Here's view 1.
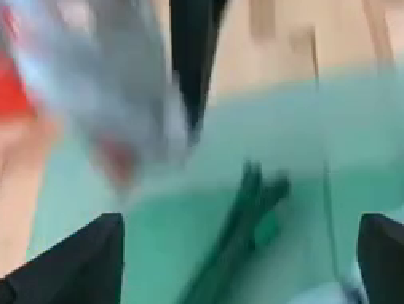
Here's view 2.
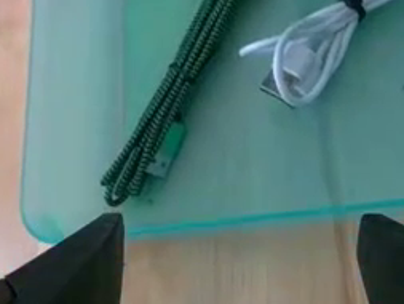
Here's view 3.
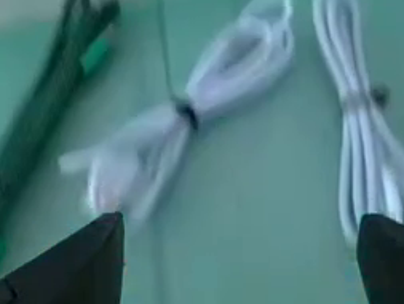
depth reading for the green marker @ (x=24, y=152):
232 mm.
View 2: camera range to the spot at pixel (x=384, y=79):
235 mm.
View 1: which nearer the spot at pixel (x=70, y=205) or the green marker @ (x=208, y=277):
The green marker @ (x=208, y=277).
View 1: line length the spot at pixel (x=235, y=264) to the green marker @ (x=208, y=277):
15 mm.
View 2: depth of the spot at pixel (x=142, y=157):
256 mm.
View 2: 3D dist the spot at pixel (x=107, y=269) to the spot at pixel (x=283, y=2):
207 mm.
